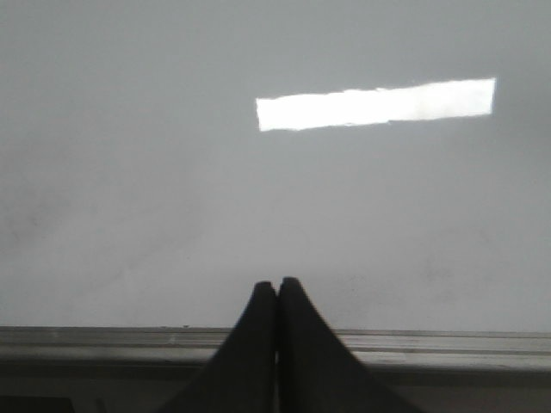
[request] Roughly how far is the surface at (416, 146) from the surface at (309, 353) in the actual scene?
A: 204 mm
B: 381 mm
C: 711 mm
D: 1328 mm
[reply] A
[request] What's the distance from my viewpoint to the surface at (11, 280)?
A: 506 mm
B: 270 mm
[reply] B
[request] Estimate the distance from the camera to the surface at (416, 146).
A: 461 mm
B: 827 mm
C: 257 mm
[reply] C
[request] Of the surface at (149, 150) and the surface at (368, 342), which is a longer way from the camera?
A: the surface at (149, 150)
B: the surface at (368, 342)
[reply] A
